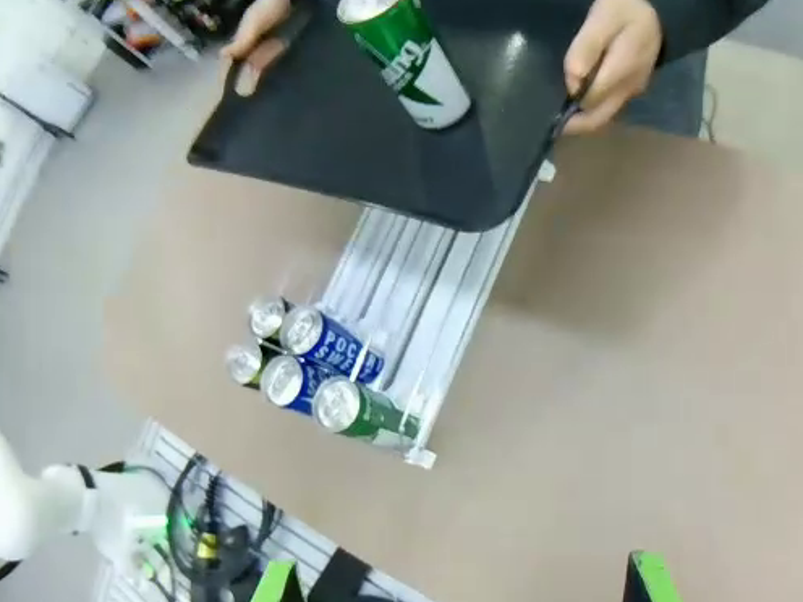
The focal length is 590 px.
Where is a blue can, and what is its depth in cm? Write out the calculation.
Location: (290, 379)
Endpoints: (286, 407), (303, 361)
Apparent span = sqrt((303 - 286)**2 + (407 - 361)**2) = 49 px
Actual span ~ 4.7 cm
Distance = focal length * actual span / apparent span = 590 * 4.7 / 49 = 56.6 cm
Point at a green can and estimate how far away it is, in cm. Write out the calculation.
Location: (352, 410)
Endpoints: (355, 438), (375, 392)
Apparent span = sqrt((375 - 355)**2 + (438 - 392)**2) = 50 px
Actual span ~ 4.8 cm
Distance = focal length * actual span / apparent span = 590 * 4.8 / 50 = 56.6 cm
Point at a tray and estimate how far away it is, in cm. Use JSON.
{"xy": [322, 128], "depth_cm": 51.3}
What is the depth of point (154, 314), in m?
0.87
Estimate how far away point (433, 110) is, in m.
0.43
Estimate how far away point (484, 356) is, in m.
0.65
